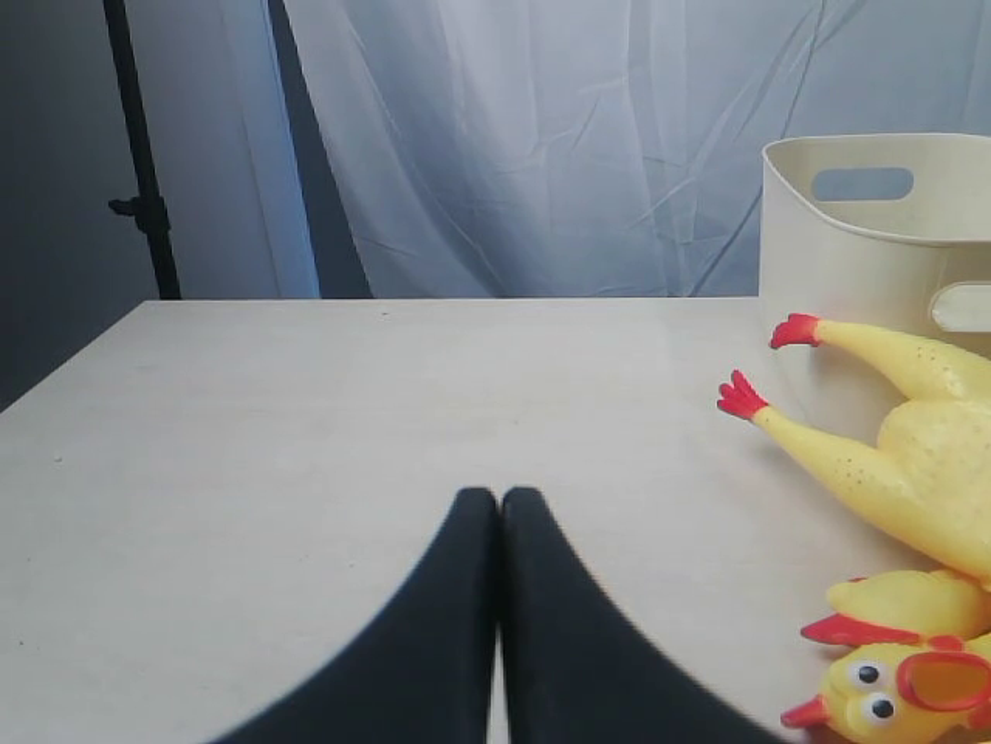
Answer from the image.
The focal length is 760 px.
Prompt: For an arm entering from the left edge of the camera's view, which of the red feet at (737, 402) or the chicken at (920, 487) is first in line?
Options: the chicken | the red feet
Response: the red feet

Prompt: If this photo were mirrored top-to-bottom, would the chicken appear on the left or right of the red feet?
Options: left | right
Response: right

